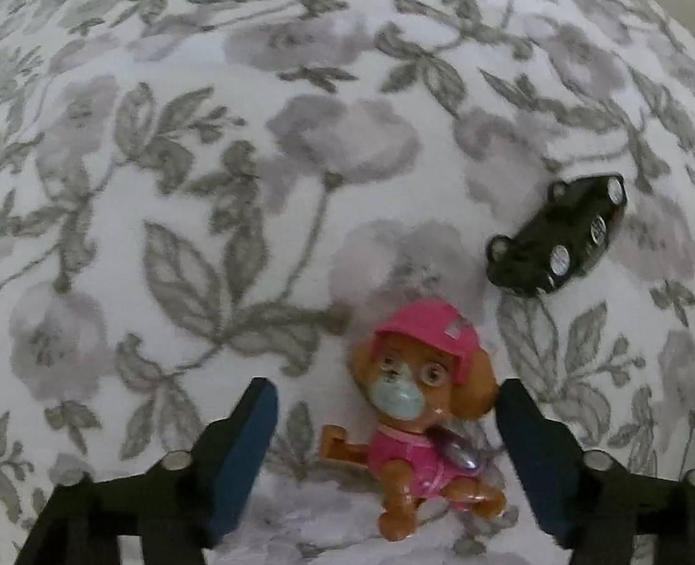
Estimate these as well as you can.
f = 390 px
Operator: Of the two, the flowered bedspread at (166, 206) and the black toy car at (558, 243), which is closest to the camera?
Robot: the black toy car
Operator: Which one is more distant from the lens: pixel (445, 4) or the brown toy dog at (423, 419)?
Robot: pixel (445, 4)
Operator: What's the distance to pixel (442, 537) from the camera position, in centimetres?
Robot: 12.3 cm
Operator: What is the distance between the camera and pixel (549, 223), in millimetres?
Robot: 134 mm
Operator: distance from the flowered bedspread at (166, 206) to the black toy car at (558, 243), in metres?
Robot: 0.159 m
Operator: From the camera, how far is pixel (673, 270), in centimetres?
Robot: 14.7 cm
